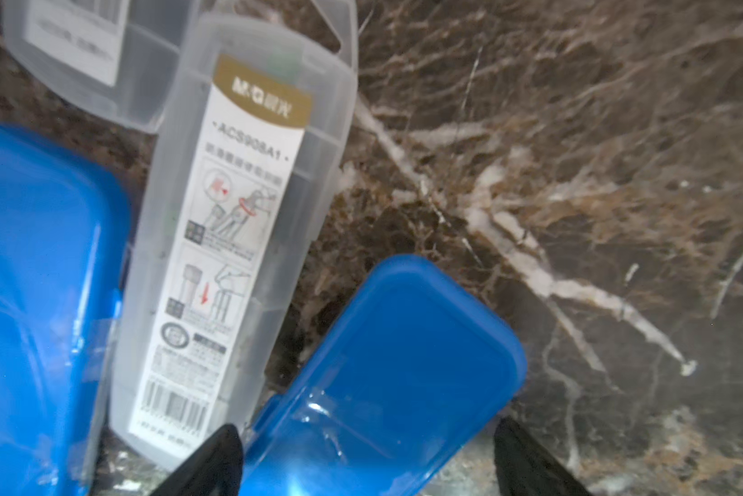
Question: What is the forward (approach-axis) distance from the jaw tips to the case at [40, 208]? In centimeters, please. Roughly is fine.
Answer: about 2 centimeters

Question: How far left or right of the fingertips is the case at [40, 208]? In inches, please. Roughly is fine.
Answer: 4 inches left

